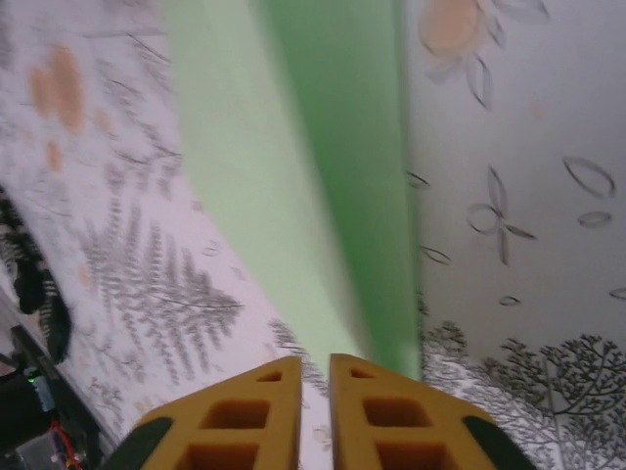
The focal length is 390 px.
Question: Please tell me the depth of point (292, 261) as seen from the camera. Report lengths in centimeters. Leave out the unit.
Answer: 12.9

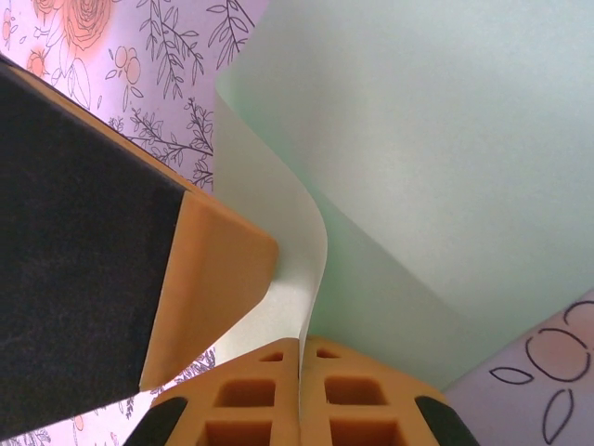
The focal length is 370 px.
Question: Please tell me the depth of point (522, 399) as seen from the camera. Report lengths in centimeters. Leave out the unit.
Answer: 6.8

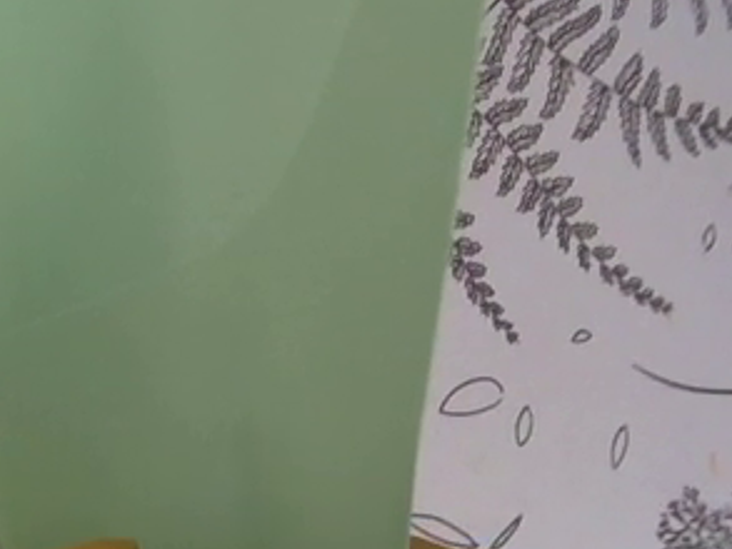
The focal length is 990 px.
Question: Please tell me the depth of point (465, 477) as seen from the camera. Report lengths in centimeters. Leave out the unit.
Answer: 12.2

